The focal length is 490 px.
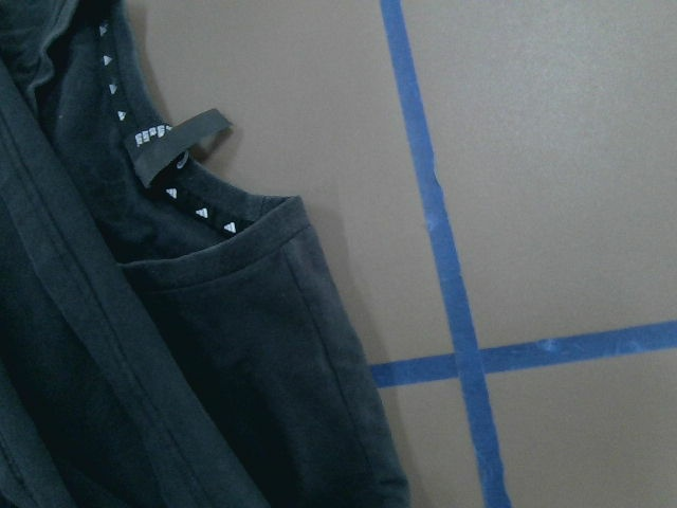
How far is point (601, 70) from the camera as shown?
0.701 feet

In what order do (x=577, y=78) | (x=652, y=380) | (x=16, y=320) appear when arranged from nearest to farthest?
(x=652, y=380) → (x=577, y=78) → (x=16, y=320)

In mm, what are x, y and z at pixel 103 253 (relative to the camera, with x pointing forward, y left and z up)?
(228, 110, 0)

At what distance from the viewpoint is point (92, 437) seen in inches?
8.39

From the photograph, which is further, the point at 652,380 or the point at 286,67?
the point at 286,67

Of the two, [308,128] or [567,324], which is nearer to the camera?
[567,324]

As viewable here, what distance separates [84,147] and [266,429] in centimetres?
17.8

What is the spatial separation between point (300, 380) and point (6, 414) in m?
0.12

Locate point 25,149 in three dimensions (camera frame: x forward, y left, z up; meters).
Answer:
(0.259, 0.167, 0.054)

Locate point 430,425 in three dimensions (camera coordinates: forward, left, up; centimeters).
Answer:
(19.4, -3.6, -6.9)

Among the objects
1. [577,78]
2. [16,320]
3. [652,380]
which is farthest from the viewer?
[16,320]

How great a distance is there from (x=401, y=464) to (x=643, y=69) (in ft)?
0.64

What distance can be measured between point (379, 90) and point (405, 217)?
2.57 inches

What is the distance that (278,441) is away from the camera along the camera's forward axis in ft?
0.65

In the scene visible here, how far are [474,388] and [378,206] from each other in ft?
0.28

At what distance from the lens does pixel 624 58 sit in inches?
8.37

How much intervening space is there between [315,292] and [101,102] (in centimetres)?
16.8

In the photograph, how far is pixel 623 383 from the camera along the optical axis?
183 mm

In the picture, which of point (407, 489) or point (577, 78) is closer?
point (407, 489)

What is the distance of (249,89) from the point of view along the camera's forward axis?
0.822 feet

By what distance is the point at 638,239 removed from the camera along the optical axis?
0.637 ft

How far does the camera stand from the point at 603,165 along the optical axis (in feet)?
0.67

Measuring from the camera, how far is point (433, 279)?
0.21 meters
